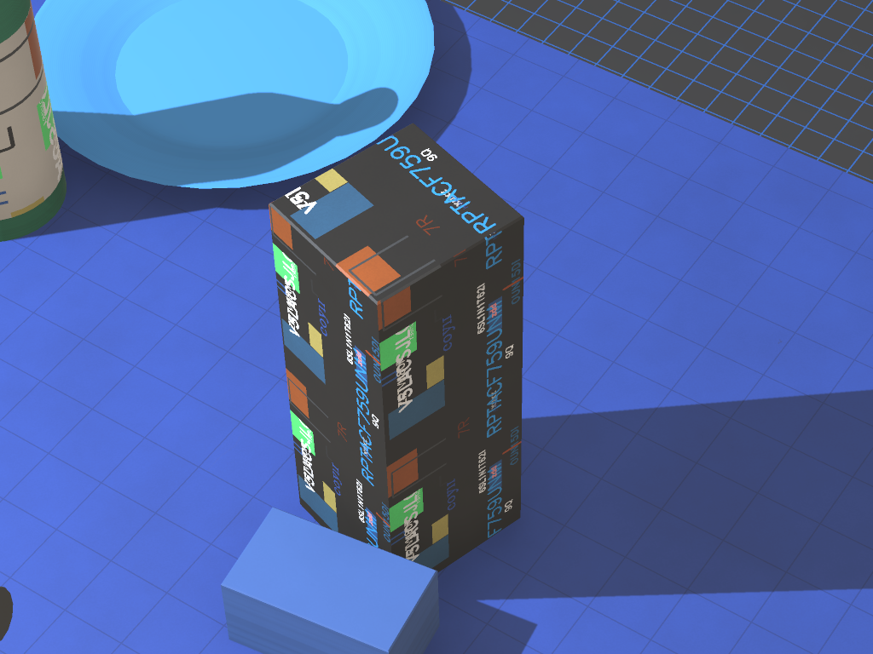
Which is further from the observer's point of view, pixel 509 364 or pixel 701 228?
pixel 701 228

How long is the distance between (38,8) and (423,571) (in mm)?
464

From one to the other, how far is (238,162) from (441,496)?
0.270 meters

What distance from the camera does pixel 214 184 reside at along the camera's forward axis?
114.8 centimetres

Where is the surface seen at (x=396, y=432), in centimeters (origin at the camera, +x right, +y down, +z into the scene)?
(-1.6, 4.2, 92.0)

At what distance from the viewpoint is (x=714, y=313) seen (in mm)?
1110

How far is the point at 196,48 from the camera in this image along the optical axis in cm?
123.9

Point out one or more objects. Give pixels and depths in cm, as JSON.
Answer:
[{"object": "plate", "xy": [229, 83], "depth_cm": 122.0}, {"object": "block", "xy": [326, 593], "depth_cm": 95.5}]

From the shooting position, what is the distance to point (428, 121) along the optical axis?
1.203 meters

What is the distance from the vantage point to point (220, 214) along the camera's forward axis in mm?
1161

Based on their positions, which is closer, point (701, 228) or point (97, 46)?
point (701, 228)

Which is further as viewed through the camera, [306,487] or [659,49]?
[659,49]

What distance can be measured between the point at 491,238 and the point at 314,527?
0.169 meters

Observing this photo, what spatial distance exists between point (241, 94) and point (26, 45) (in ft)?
0.519

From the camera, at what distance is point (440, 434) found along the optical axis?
3.094 ft

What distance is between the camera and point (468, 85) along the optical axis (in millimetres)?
1221

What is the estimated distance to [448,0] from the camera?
2.195 meters

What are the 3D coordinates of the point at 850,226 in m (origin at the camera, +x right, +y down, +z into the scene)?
(0.205, -0.050, 1.146)
